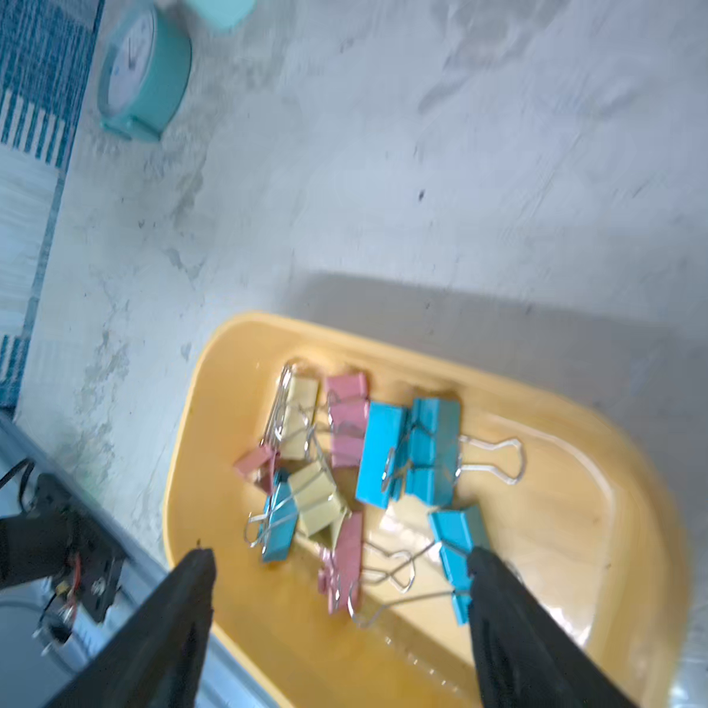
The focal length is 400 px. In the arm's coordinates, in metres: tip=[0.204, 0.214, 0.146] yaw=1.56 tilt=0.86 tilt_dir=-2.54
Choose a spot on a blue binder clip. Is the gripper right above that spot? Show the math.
Blue binder clip: pixel (459, 524)
Going straight down, the gripper lands at: (489, 506)
Offset right in the picture ≈ -0.010 m
Offset up in the picture ≈ -0.007 m
Picture right, in the arm's axes = (cos(yaw), sin(yaw)) = (cos(1.56), sin(1.56)) = (0.011, 1.000)
Picture up, in the arm's axes = (-sin(yaw), cos(yaw)) = (-1.000, 0.011)
Move = offset right × picture right + offset up × picture up = -0.010 × (0.011, 1.000) + (-0.007) × (-1.000, 0.011) = (0.007, -0.010) m
Goal = tip + move = (0.204, 0.214) + (0.007, -0.010) = (0.211, 0.204) m
Length of the move = √(0.007² + (-0.010)²) = 0.012 m
Lined up (within 0.02 m)? 0.012 < 0.02, so yes
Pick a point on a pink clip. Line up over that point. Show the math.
Pink clip: pixel (348, 406)
Going straight down, the gripper lands at: (489, 506)
Offset right in the picture ≈ -0.076 m
Offset up in the picture ≈ 0.049 m
Picture right, in the arm's axes = (cos(yaw), sin(yaw)) = (cos(1.56), sin(1.56)) = (0.011, 1.000)
Picture up, in the arm's axes = (-sin(yaw), cos(yaw)) = (-1.000, 0.011)
Move = offset right × picture right + offset up × picture up = -0.076 × (0.011, 1.000) + 0.049 × (-1.000, 0.011) = (-0.050, -0.075) m
Goal = tip + move = (0.204, 0.214) + (-0.050, -0.075) = (0.154, 0.139) m
Length of the move = √((-0.050)² + (-0.075)²) = 0.090 m
Lined up before moving (within 0.02 m)? 0.090 ≥ 0.02, so no
